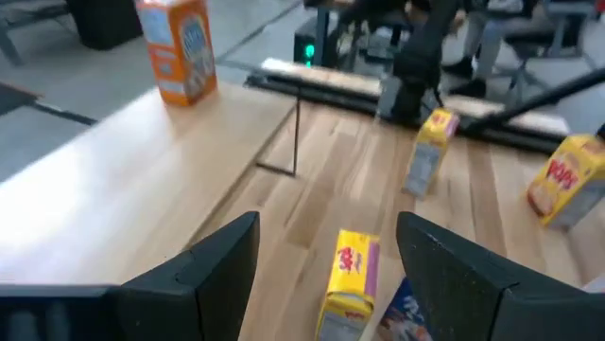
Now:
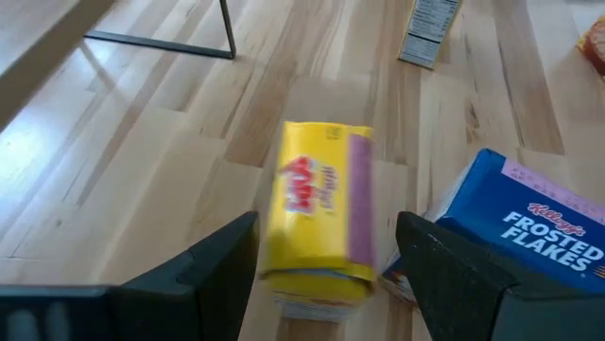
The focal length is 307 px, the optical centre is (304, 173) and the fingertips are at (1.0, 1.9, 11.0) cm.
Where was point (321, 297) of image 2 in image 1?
[349, 310]
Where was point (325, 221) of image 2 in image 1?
[356, 275]
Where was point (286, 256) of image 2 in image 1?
[336, 287]
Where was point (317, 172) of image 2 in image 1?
[354, 255]
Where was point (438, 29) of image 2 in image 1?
[425, 177]
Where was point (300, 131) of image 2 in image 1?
[346, 233]
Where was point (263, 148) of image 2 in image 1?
[309, 236]
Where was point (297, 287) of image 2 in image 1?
[339, 303]
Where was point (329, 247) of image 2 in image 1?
[356, 286]
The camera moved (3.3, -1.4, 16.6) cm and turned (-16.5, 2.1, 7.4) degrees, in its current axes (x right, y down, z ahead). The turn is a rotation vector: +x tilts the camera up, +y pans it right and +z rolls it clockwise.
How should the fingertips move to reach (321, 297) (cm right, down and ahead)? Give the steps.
Match in image 1: (349, 310)
Lens distortion: small
With the camera's turn undone = (349, 310) rotated by (16.5, -2.1, -7.4) degrees = (345, 208)
Parallax in y = 208 - 297 = -89 px
Pixels from centre = 208 - 173 = 35 px
Depth = (focal length * move down - pixels from centre * move ahead) / parallax = (307 * (-1.4) - 35 * 16.6) / (-89) = (-429.8 - 581) / (-89) = -1010.8 / (-89) = 11.4 cm
Right of the camera = (x - centre x) * depth / focal length = (321 - 304) * 11.4 / 307 = 0.6 cm
Down from the camera = (y - centre y) * depth / focal length = (297 - 173) * 11.4 / 307 = 4.6 cm
Offset = (right, down, depth) - fingertips = (0.6, 4.6, 11.4) - (1.0, 1.9, 11.0) = (-0.4, 2.7, 0.4) cm
Would closing now pinch that exact spot? no
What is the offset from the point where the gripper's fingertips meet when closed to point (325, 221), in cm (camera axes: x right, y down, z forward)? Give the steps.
Match in image 1: (356, 275)
Lens distortion: small
With the camera's turn undone = (356, 275) rotated by (16.5, -2.1, -7.4) degrees = (349, 177)
Parallax in y = 177 - 221 = -44 px
Pixels from centre = 177 - 173 = 4 px
Depth = (focal length * move down - pixels from centre * move ahead) / parallax = (307 * (-1.4) - 4 * 16.6) / (-44) = (-429.8 - 66.4) / (-44) = -496.2 / (-44) = 11.3 cm
Right of the camera = (x - centre x) * depth / focal length = (325 - 304) * 11.3 / 307 = 0.8 cm
Down from the camera = (y - centre y) * depth / focal length = (221 - 173) * 11.3 / 307 = 1.8 cm
Offset = (right, down, depth) - fingertips = (0.8, 1.8, 11.3) - (1.0, 1.9, 11.0) = (-0.2, -0.1, 0.3) cm
Would closing now pinch that exact spot? yes
